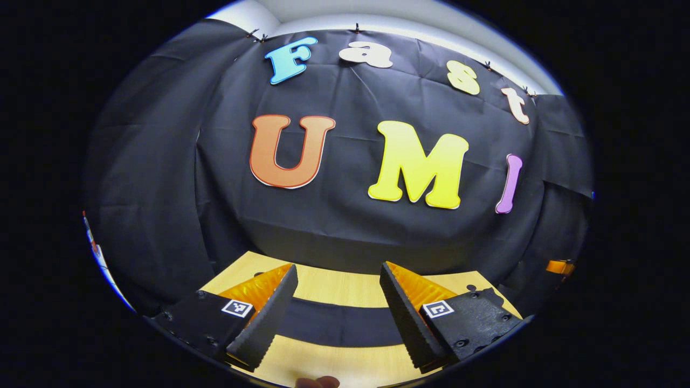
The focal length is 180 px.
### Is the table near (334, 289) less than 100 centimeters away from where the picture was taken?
yes

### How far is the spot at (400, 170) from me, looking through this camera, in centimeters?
about 55.0 centimeters

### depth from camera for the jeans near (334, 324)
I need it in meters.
about 0.345 meters

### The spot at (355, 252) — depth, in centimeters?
about 61.1 centimeters

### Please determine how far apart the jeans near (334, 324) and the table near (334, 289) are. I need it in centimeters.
about 17.9 centimeters

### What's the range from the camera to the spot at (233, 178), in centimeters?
about 58.5 centimeters

